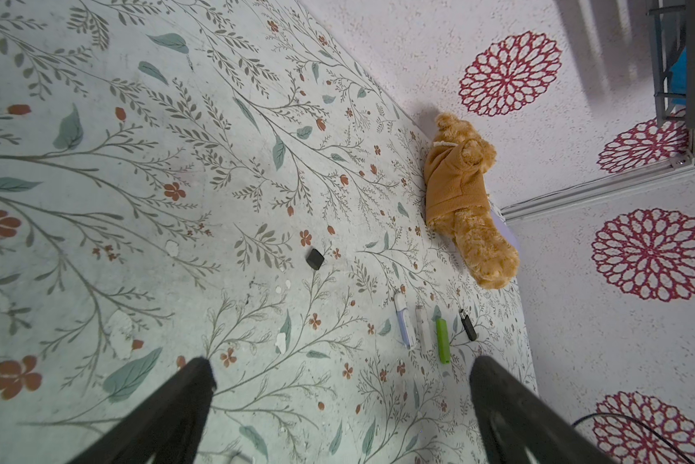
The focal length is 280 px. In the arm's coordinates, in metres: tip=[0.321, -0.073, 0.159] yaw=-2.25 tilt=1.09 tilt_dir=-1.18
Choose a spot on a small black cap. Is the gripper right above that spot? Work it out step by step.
Small black cap: pixel (315, 258)
Spot straight below the gripper: (200, 360)
Offset right in the picture ≈ 0.093 m
Offset up in the picture ≈ 0.088 m
Picture right, in the arm's axes = (cos(yaw), sin(yaw)) = (cos(-2.25), sin(-2.25)) = (-0.628, -0.778)
Picture up, in the arm's axes = (-sin(yaw), cos(yaw)) = (0.778, -0.628)
Move = offset right × picture right + offset up × picture up = 0.093 × (-0.628, -0.778) + 0.088 × (0.778, -0.628) = (0.010, -0.128) m
Goal = tip + move = (0.321, -0.073) + (0.010, -0.128) = (0.331, -0.201) m
Distance to move = √(0.010² + (-0.128)²) = 0.128 m
Lined up (within 0.02 m)? 0.128 ≥ 0.02, so no
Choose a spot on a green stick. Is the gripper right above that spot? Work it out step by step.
Green stick: pixel (442, 339)
Spot straight below the gripper: (200, 360)
Offset right in the picture ≈ 0.347 m
Offset up in the picture ≈ 0.017 m
Picture right, in the arm's axes = (cos(yaw), sin(yaw)) = (cos(-2.25), sin(-2.25)) = (-0.628, -0.778)
Picture up, in the arm's axes = (-sin(yaw), cos(yaw)) = (0.778, -0.628)
Move = offset right × picture right + offset up × picture up = 0.347 × (-0.628, -0.778) + 0.017 × (0.778, -0.628) = (-0.205, -0.281) m
Goal = tip + move = (0.321, -0.073) + (-0.205, -0.281) = (0.116, -0.354) m
Distance to move = √((-0.205)² + (-0.281)²) = 0.348 m
Lined up (within 0.02 m)? 0.348 ≥ 0.02, so no
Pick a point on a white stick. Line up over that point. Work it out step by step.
White stick: pixel (421, 327)
Spot straight below the gripper: (200, 360)
Offset right in the picture ≈ 0.294 m
Offset up in the picture ≈ 0.032 m
Picture right, in the arm's axes = (cos(yaw), sin(yaw)) = (cos(-2.25), sin(-2.25)) = (-0.628, -0.778)
Picture up, in the arm's axes = (-sin(yaw), cos(yaw)) = (0.778, -0.628)
Move = offset right × picture right + offset up × picture up = 0.294 × (-0.628, -0.778) + 0.032 × (0.778, -0.628) = (-0.160, -0.249) m
Goal = tip + move = (0.321, -0.073) + (-0.160, -0.249) = (0.161, -0.322) m
Distance to move = √((-0.160)² + (-0.249)²) = 0.296 m
Already lined up (within 0.02 m)? 0.296 ≥ 0.02, so no
